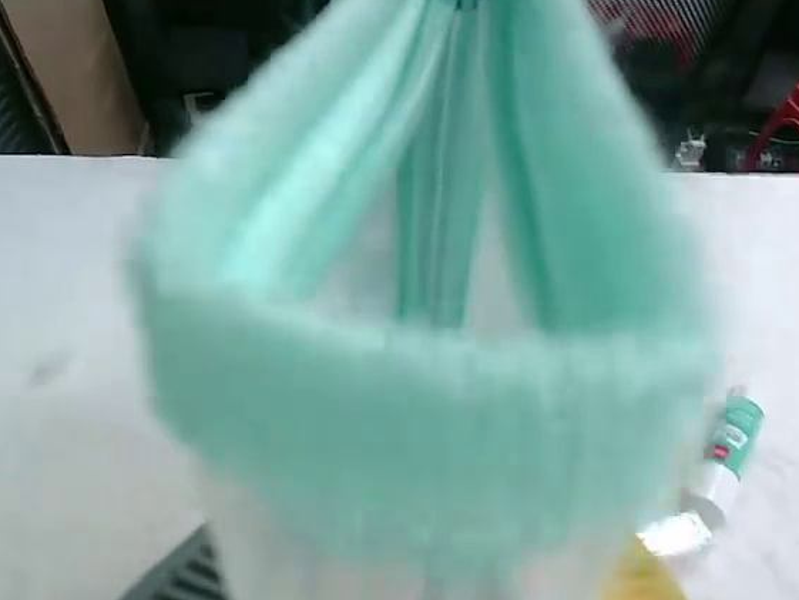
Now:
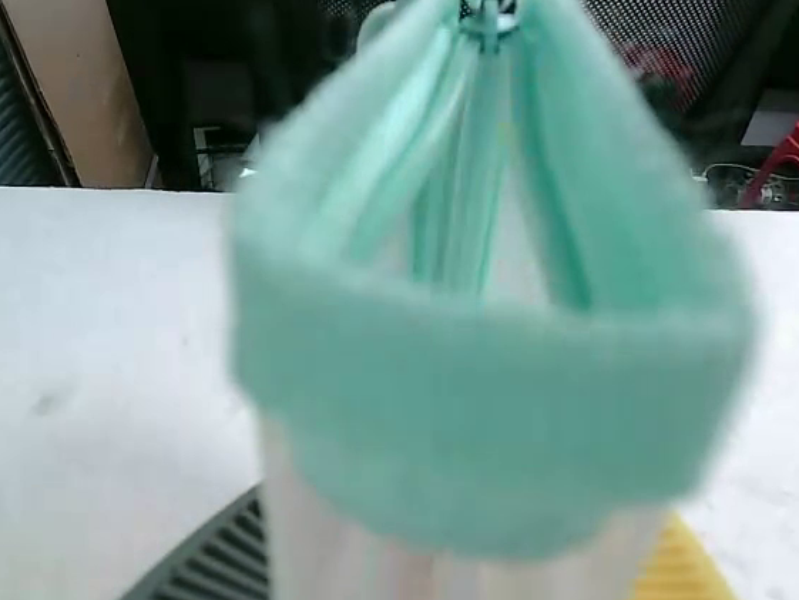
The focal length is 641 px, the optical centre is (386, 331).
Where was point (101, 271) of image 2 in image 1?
[92, 242]
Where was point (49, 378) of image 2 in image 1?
[41, 351]
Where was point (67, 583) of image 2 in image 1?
[66, 557]
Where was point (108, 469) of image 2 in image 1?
[104, 443]
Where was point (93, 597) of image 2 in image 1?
[92, 570]
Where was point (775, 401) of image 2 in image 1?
[774, 367]
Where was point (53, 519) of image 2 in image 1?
[50, 493]
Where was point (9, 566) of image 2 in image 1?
[6, 540]
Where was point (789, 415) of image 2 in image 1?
[788, 381]
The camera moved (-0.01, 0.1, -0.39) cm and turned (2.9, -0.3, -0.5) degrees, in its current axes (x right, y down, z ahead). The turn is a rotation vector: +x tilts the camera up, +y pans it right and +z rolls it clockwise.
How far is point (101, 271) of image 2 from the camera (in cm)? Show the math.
Same point in image 1: (92, 242)
Lens distortion: small
Corrected for the turn = (92, 242) rotated by (-2.9, 0.3, 0.5) degrees = (98, 273)
Parallax in x = 98 - 101 = -3 px, too small to triangulate
Depth by eye ~ 39.6 cm
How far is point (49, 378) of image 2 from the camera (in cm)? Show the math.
Same point in image 1: (41, 351)
Lens distortion: small
Corrected for the turn = (41, 351) rotated by (-2.9, 0.3, 0.5) degrees = (44, 380)
Parallax in x = 44 - 49 = -5 px, too small to triangulate
Depth by eye ~ 32.6 cm
